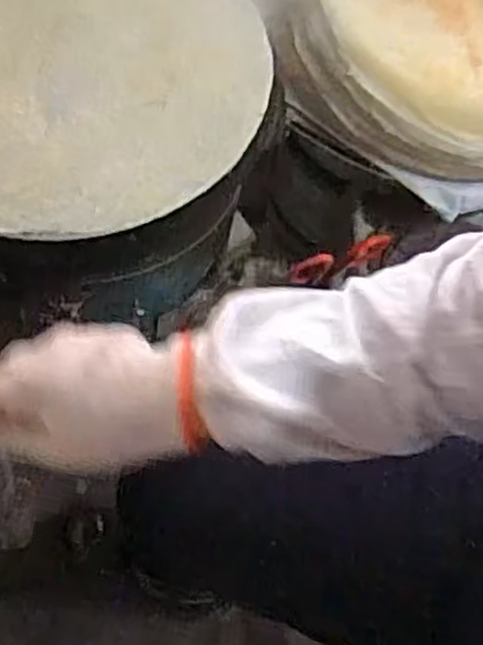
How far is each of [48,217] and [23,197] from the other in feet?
0.09

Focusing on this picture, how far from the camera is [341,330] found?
0.42 m

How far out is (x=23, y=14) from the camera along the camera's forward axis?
62.4cm

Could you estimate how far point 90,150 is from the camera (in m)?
0.59

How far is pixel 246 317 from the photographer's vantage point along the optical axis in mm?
431

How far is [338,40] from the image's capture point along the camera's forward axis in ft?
2.51

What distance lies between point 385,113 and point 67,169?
345mm

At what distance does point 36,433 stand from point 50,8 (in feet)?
1.38

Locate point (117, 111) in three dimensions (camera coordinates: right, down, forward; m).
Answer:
(-0.111, -0.190, 0.607)

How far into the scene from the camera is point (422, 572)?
67.1 centimetres

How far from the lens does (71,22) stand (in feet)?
2.05

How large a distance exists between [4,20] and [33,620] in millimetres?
817

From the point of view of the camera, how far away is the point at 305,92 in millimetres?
817

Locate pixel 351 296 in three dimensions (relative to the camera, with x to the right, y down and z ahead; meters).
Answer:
(0.060, -0.018, 0.428)

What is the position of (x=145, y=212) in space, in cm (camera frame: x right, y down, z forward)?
(-8.1, -9.3, 58.0)

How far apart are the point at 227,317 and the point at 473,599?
0.36 metres

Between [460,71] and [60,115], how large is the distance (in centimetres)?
43.8

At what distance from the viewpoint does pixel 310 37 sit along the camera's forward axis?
0.78 meters
